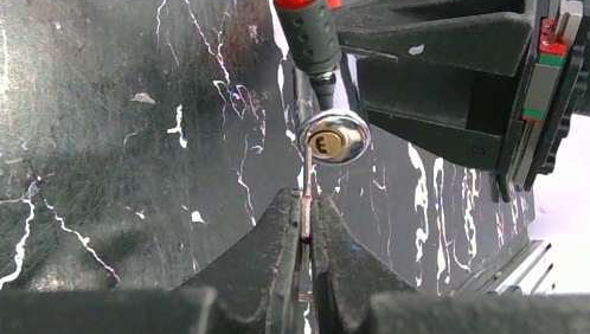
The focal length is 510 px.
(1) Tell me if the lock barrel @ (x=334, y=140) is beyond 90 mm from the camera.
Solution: Yes
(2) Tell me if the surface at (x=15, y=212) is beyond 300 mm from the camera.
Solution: No
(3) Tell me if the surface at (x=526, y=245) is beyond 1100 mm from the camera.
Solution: No
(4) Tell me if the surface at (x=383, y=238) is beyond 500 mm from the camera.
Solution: No
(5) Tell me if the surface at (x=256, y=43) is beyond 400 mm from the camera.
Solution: No
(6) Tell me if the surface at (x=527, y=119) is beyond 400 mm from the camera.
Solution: No
